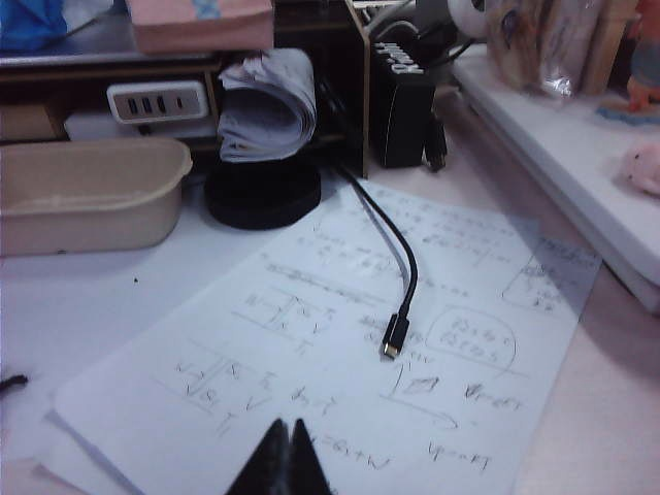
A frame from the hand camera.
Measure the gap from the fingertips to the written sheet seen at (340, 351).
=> about 17.8 cm
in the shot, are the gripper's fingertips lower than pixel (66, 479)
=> no
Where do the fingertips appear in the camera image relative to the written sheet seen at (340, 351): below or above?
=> below
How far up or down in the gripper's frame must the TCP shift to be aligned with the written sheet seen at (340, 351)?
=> down: 11.2 cm
